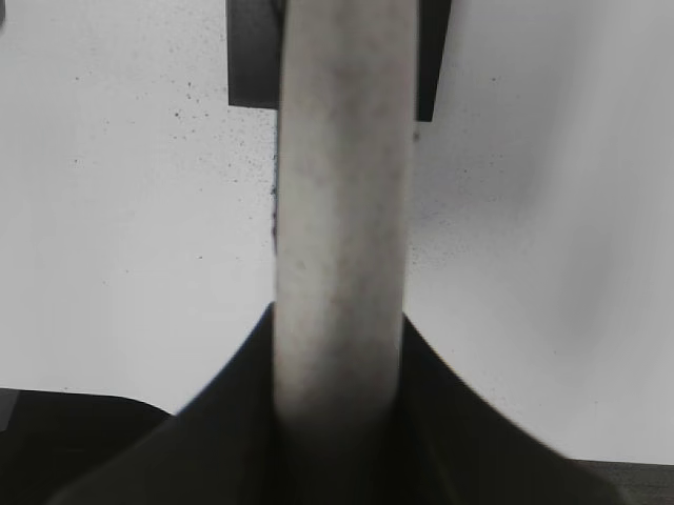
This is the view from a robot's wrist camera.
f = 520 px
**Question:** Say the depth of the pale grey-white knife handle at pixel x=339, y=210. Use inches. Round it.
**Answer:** The depth is 3 in.

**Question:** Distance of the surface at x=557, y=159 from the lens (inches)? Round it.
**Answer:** That's 8 in.

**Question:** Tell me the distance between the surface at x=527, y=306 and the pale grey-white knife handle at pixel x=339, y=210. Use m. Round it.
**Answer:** That's roughly 0.20 m.

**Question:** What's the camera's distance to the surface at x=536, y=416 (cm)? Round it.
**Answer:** Roughly 28 cm.

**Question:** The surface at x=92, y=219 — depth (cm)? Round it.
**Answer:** I'd estimate 22 cm.

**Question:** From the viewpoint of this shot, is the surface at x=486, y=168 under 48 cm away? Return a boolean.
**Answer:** true

